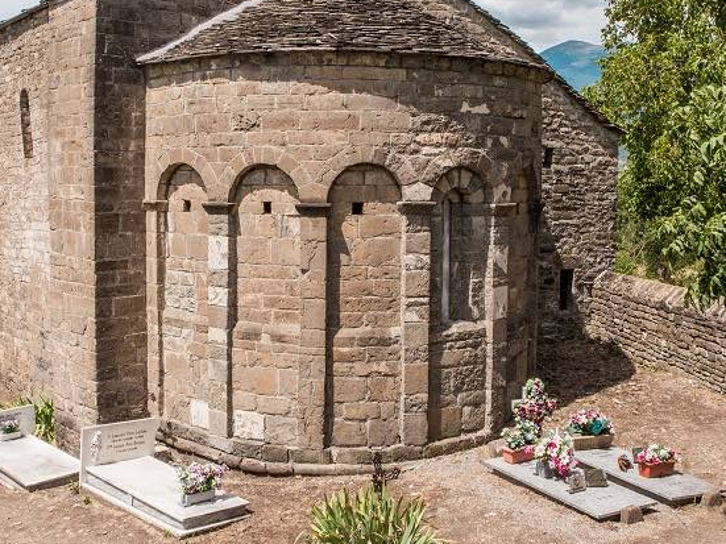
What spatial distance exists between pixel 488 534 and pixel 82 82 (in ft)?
27.8

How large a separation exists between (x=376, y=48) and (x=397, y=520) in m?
5.99

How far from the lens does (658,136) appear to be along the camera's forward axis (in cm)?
2306

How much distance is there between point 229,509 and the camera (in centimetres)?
1043

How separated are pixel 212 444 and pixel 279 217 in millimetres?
3451

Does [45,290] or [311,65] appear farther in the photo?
[45,290]

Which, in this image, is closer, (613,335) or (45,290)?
(45,290)

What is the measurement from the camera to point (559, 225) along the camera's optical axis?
19274mm

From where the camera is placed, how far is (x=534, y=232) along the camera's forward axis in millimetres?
14103

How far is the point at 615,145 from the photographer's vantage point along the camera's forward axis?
19616 mm

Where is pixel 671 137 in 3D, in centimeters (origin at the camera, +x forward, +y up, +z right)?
(2070, 326, 740)

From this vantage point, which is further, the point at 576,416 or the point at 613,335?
the point at 613,335

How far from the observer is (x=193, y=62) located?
11.9 meters

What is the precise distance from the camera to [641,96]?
23.2 meters

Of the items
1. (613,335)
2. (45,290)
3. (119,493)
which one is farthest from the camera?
(613,335)

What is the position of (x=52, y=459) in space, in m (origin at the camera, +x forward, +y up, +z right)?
(12.50, -2.79, -4.65)

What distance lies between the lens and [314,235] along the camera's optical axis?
37.4 feet

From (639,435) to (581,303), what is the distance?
6.28 metres

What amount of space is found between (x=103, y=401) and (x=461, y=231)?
5.98 m

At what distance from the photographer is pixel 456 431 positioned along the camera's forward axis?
12626mm

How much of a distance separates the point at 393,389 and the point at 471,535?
2.48 meters

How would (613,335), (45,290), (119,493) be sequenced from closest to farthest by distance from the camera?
1. (119,493)
2. (45,290)
3. (613,335)

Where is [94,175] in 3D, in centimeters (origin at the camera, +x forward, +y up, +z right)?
(1233, 143, -401)
